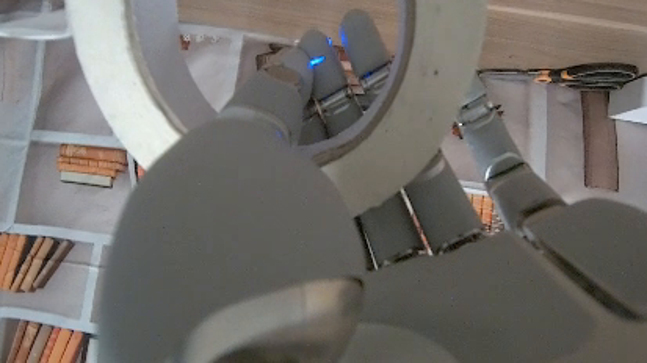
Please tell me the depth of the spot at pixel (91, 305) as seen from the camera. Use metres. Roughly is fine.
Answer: The spot at pixel (91, 305) sits about 0.60 metres away.
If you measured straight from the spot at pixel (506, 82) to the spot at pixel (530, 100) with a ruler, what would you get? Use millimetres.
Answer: Straight line: 44 millimetres.
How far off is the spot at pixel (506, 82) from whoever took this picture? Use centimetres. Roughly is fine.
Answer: Looks like 53 centimetres.
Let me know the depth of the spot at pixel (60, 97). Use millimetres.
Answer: It's 634 millimetres away.
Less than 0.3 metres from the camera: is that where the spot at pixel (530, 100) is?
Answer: no
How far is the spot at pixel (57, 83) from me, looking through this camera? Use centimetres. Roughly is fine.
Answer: Close to 64 centimetres.
